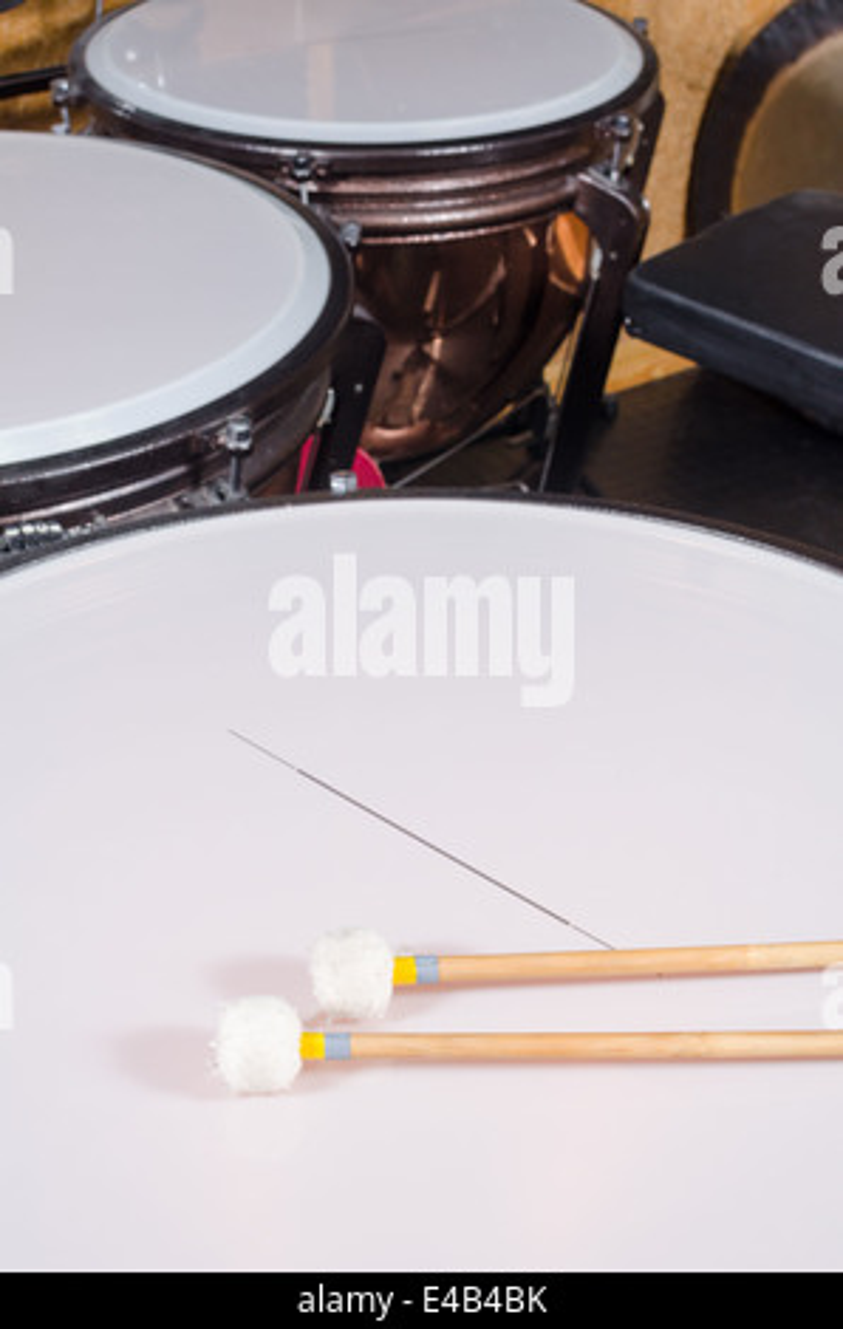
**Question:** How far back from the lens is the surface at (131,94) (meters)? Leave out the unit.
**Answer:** 2.56

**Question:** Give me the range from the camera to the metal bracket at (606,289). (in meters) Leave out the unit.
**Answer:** 2.84

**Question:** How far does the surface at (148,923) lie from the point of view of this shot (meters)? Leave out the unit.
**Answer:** 1.57

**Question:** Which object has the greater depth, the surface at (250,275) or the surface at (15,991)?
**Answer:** surface at (250,275)

